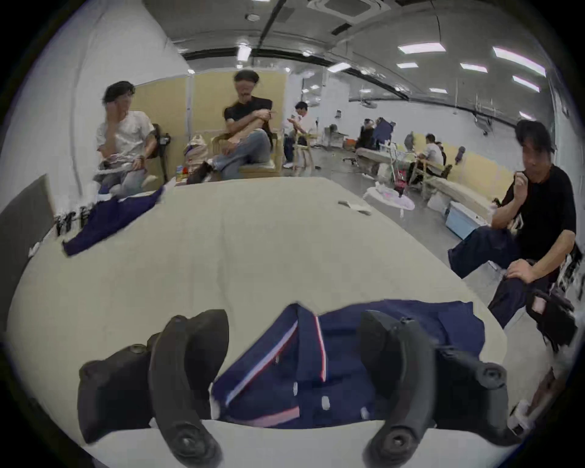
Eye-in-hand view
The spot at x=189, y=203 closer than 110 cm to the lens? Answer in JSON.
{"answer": true}
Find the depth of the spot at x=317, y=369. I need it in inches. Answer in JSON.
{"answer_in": 6.6}
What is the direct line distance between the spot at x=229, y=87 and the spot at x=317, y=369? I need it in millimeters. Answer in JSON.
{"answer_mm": 2040}
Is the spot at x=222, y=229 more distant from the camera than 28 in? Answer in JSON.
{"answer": false}
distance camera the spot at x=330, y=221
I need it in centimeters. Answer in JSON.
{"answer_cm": 55.2}
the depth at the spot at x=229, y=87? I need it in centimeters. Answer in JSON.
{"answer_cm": 122.9}
